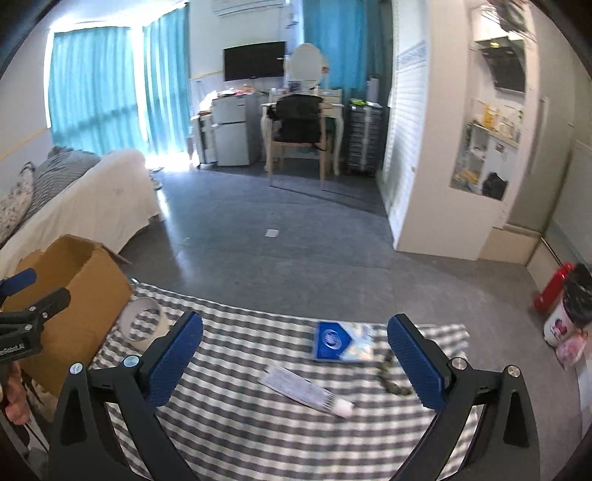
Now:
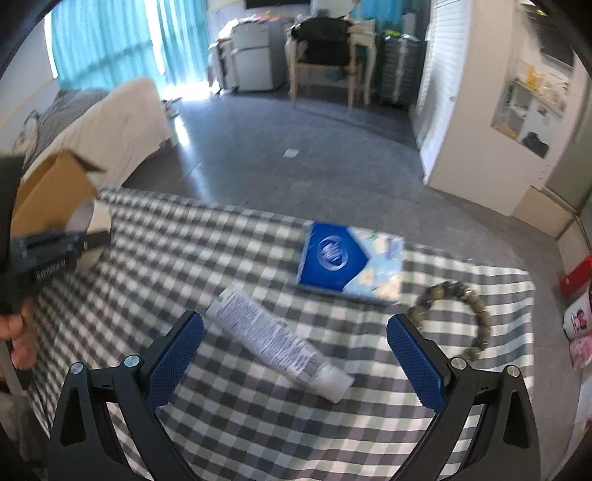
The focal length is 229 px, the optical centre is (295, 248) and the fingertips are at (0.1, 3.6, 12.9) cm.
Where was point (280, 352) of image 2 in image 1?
[311, 396]
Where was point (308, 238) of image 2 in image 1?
[316, 331]
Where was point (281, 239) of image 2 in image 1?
[298, 332]
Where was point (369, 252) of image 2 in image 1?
[352, 335]
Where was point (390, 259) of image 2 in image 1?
[364, 337]
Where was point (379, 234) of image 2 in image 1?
[357, 324]
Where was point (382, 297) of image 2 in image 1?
[362, 359]
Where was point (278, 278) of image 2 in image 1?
[301, 356]
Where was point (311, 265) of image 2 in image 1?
[320, 347]
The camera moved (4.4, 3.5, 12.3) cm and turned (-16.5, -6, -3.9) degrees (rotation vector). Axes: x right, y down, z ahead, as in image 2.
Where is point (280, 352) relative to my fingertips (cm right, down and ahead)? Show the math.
Same point in image 1: (311, 396)
Lens distortion: large, but it mostly cancels out here
With the camera's turn undone = (311, 396) rotated by (16.5, 6, 3.9) degrees = (325, 318)
Disparity in x = 325 - 280 = 45 px
Pixels from centre = 325 - 295 = 30 px
Depth = (focal length × move right - pixels from centre × move ahead) / disparity = (229 × 4.4 - 30 × 12.3) / 45 = (1007.6 - 369) / 45 = 638.6 / 45 = 14.2 cm
Right of the camera ≈ -1.0 cm
Down from the camera ≈ 6.9 cm
Offset = (right, down, depth) - fingertips = (-1.0, 6.9, 14.2) - (0.1, 3.6, 12.9) = (-1.1, 3.3, 1.3) cm
Between the fingers? no
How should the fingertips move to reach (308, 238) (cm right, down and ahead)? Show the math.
Same point in image 1: (316, 331)
Lens distortion: too large to triangulate
Depth ≈ 17.0 cm
Right of the camera = (x - centre x) × depth / focal length = (308 - 295) × 17.0 / 229 = 1.0 cm
Down from the camera = (y - centre y) × depth / focal length = (238 - 248) × 17.0 / 229 = -0.7 cm
Offset = (right, down, depth) - fingertips = (1.0, -0.7, 17.0) - (0.1, 3.6, 12.9) = (0.9, -4.3, 4.1) cm
Between the fingers? no
